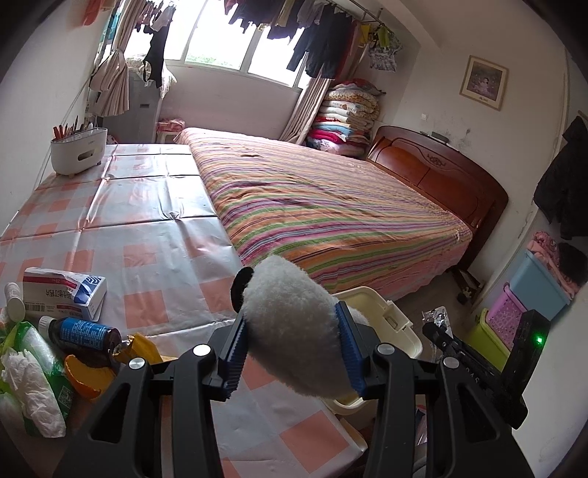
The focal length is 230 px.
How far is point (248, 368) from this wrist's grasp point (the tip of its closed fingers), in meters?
0.146

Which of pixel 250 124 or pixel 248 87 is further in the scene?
pixel 250 124

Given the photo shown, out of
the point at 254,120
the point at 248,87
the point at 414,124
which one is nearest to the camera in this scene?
the point at 414,124

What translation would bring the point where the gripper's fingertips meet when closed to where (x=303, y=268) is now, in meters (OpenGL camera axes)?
(0.018, -0.002, -0.313)

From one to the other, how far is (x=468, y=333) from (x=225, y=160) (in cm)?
166.2

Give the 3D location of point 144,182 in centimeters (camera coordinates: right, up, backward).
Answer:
(-40.3, 18.1, -49.3)

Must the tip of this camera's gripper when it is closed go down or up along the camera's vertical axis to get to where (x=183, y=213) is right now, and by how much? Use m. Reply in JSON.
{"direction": "up", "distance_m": 0.111}

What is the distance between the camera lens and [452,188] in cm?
171.3

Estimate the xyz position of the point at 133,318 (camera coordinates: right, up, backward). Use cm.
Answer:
(-19.7, -8.4, -21.7)

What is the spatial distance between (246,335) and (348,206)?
2.363ft

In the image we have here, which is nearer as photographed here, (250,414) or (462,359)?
(462,359)

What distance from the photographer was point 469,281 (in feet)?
5.158

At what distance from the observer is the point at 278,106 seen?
2.575 metres

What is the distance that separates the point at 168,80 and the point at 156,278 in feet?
7.384

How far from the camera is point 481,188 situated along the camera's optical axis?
148.0 centimetres

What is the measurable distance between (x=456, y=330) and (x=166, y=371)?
1638 mm

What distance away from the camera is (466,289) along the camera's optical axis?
1.455m

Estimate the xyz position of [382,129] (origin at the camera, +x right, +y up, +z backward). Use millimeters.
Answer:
(1091, 1469, -2339)

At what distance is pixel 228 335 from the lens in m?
0.086

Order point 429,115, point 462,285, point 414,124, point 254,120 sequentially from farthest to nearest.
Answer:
point 254,120 → point 414,124 → point 429,115 → point 462,285

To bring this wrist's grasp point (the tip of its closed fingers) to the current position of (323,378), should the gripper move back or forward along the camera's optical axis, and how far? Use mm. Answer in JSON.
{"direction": "back", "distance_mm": 34}

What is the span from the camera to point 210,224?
1.422 feet

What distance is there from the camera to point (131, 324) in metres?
0.209

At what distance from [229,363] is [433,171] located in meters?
2.450

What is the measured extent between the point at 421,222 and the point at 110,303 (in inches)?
48.57

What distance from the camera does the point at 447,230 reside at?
1.175m

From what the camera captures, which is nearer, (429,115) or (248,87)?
(429,115)
